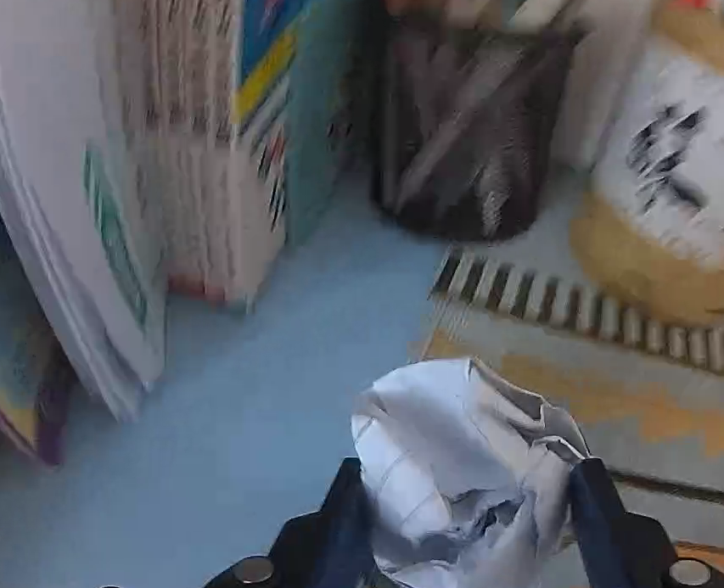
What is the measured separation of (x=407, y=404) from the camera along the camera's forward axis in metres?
0.111

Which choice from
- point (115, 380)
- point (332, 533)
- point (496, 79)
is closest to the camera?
point (332, 533)

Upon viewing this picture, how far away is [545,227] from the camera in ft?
0.756

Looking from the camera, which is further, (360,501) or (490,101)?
(490,101)

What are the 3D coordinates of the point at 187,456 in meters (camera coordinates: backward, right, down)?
(-0.148, -0.055, 0.047)

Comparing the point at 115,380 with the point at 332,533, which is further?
the point at 115,380

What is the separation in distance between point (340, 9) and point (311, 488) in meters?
0.164

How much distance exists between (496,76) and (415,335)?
0.326 ft

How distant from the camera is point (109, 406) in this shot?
15.2 centimetres

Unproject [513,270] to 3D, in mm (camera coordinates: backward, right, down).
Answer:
(-210, 62, -10)

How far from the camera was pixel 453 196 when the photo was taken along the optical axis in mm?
213

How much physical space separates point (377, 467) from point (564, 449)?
0.043 meters

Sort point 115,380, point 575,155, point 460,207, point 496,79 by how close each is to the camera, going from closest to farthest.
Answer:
1. point 115,380
2. point 496,79
3. point 460,207
4. point 575,155

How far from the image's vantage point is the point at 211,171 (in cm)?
14.9

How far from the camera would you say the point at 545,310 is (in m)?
0.195

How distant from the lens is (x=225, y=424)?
156 millimetres

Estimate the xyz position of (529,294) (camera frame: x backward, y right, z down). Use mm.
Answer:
(-201, 66, 0)

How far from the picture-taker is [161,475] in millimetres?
143

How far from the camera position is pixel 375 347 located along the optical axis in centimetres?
17.9

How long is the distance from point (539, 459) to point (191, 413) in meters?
0.108

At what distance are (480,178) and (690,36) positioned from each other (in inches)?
4.04

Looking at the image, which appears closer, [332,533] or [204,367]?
[332,533]

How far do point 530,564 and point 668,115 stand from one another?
145 millimetres
